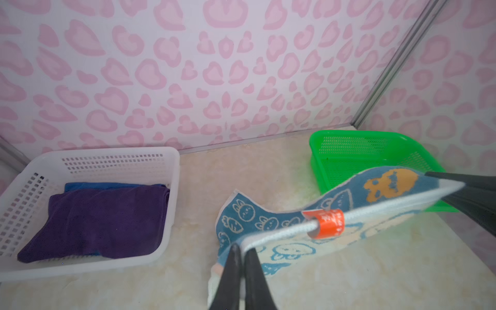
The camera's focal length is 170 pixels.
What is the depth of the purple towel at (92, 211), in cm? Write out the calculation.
Actual span ≈ 19.1 cm
Endpoints: (91, 182), (95, 255)
Span in the image = √((95 − 91)² + (255 − 182)²) = 73 px
Depth = focal length × actual span ÷ span in the image = 170 × 19.1 ÷ 73 = 44.5 cm
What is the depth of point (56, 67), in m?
0.37
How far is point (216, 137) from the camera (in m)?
0.64
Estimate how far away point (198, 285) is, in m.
0.38
